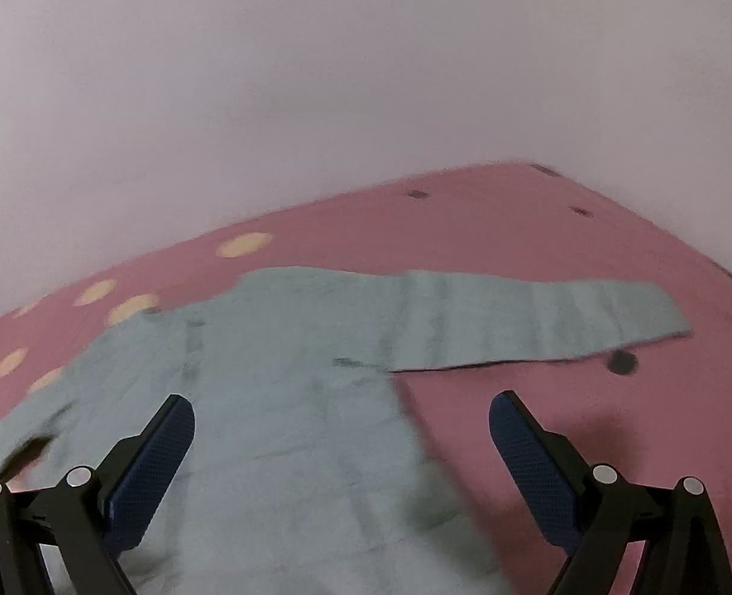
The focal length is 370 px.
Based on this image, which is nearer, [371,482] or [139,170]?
[371,482]

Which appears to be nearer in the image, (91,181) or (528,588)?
(528,588)

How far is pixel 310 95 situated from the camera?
748mm

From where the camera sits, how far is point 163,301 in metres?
0.616

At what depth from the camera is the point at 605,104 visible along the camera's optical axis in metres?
0.583

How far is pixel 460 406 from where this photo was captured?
331 millimetres

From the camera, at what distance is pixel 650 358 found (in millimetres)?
298

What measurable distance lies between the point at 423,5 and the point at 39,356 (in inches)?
46.06

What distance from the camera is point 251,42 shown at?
2.148 ft

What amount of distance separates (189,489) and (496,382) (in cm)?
30.5

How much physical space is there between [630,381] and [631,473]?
10.3 cm

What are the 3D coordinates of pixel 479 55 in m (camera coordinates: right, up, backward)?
(0.297, 0.603, -0.752)

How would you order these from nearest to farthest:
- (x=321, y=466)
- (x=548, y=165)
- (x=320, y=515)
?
1. (x=320, y=515)
2. (x=321, y=466)
3. (x=548, y=165)

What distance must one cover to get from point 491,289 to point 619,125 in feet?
1.702

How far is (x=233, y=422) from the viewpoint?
1.099 feet

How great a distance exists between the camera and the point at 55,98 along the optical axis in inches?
22.72

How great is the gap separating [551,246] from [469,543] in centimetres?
46.8

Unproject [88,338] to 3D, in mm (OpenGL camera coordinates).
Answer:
(-531, -80, -560)

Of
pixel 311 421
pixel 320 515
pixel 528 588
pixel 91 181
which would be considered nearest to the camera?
pixel 528 588

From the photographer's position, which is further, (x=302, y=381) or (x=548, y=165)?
(x=548, y=165)

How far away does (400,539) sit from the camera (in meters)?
0.215

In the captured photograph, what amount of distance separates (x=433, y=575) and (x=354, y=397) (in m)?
0.189

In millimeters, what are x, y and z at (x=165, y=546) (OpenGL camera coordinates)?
(-156, -201, -214)
